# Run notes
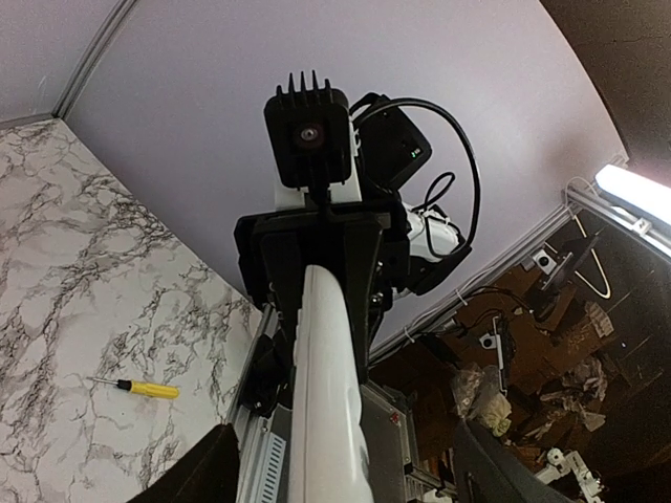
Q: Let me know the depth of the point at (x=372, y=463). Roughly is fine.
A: Approx. 0.72 m
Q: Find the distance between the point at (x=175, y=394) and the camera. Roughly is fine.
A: Approx. 0.47 m
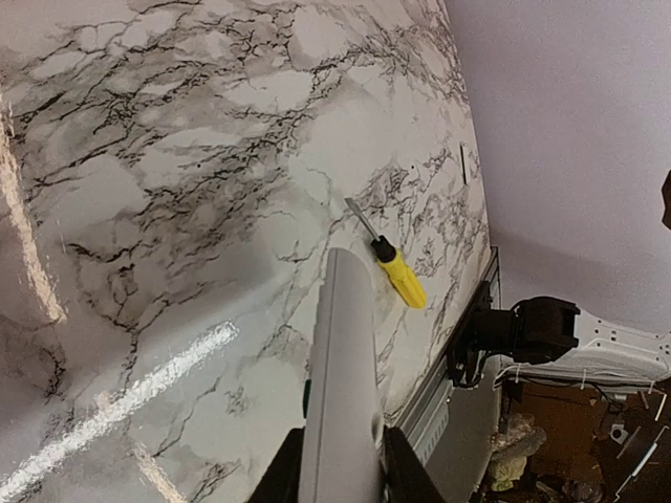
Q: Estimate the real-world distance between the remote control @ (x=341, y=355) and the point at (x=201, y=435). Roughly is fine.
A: Approx. 0.11 m
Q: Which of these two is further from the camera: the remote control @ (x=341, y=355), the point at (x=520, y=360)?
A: The point at (x=520, y=360)
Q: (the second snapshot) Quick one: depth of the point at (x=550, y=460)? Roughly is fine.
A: Approx. 2.23 m
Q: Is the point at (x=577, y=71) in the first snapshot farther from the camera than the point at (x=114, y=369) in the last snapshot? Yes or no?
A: Yes
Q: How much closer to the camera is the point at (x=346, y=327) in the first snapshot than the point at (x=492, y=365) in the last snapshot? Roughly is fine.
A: 0.51 m
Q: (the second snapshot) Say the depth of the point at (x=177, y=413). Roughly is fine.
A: Approx. 0.14 m
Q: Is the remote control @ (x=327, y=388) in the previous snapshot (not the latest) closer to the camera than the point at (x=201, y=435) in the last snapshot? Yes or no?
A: Yes
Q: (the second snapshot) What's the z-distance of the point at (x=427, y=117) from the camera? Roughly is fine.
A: Approx. 0.37 m
